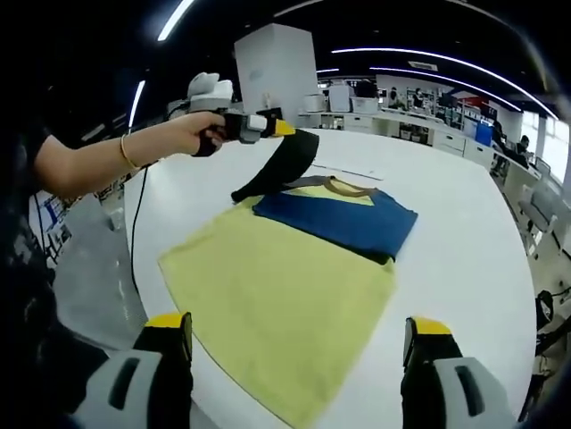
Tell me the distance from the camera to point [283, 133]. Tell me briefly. About 28.6 cm.
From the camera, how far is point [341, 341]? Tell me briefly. Maybe 17.1 cm.
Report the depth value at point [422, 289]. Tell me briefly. Somewhere near 19.8 cm.
